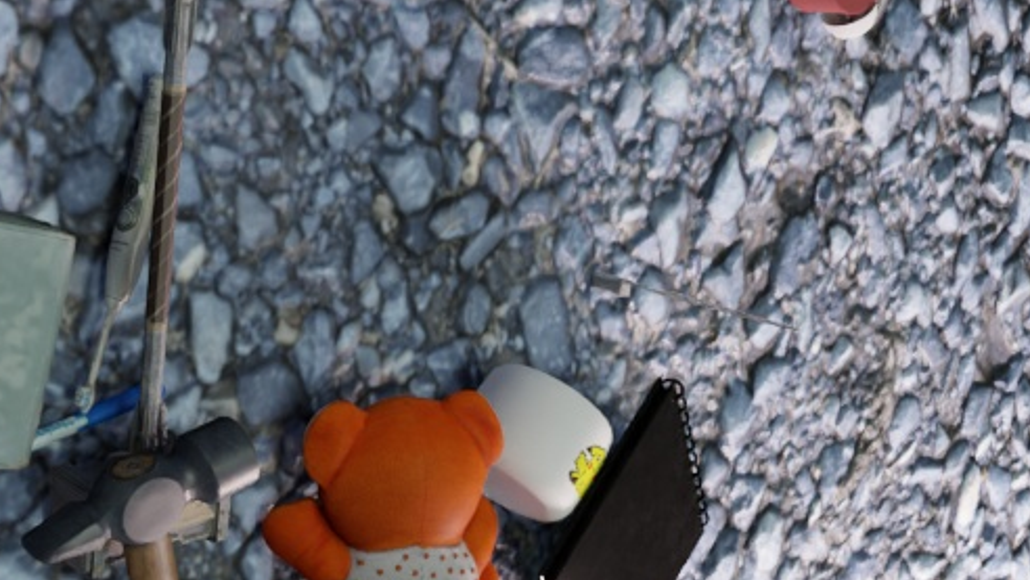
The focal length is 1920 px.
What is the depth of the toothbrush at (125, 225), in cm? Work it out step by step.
Opposite edges: (161, 79), (79, 409)
True size parallel to the image plane ~ 18.3 cm
Size in pixels = sqrt((161 - 79)**2 + (409 - 79)**2) = 340 px
Distance = focal length * true size / size in pixels = 1920 * 18.3 / 340 = 103.3 cm
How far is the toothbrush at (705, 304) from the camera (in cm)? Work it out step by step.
Opposite edges: (587, 276), (792, 324)
True size parallel to the image plane ~ 13.8 cm
Size in pixels = sqrt((792 - 587)**2 + (324 - 276)**2) = 211 px
Distance = focal length * true size / size in pixels = 1920 * 13.8 / 211 = 125.6 cm
